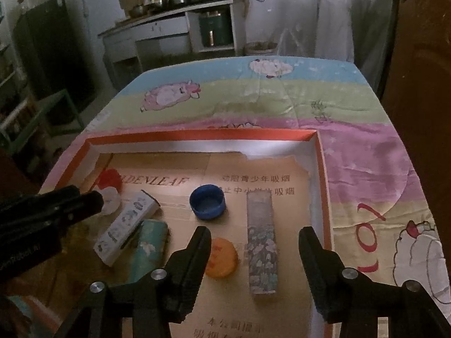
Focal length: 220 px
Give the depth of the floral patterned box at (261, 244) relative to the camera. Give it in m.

0.14 m

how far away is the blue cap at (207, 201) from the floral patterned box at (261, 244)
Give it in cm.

7 cm

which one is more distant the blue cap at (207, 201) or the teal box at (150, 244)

the blue cap

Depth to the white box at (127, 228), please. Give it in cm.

16 cm

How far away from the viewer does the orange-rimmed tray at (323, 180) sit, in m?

0.17 m

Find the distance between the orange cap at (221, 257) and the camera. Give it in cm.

14 cm

